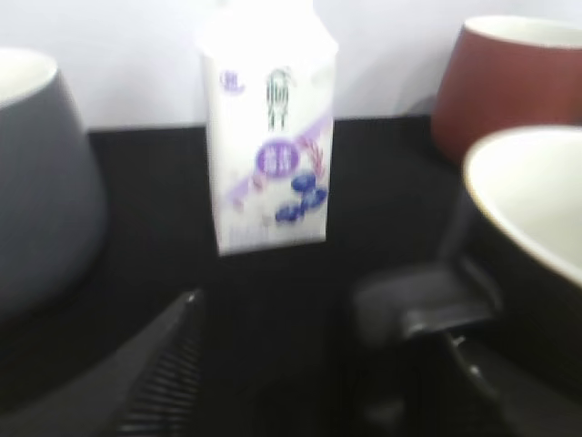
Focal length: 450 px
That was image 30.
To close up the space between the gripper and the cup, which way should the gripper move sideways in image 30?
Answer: left
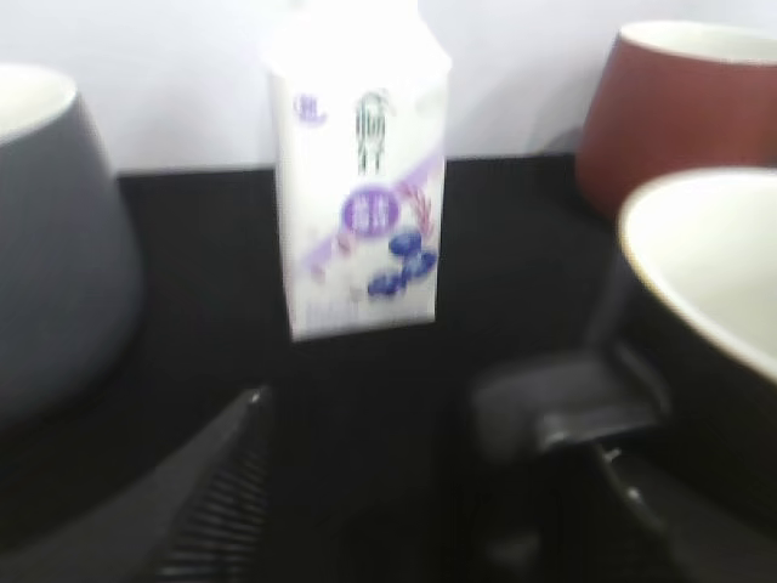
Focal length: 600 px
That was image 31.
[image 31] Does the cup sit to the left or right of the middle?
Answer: left
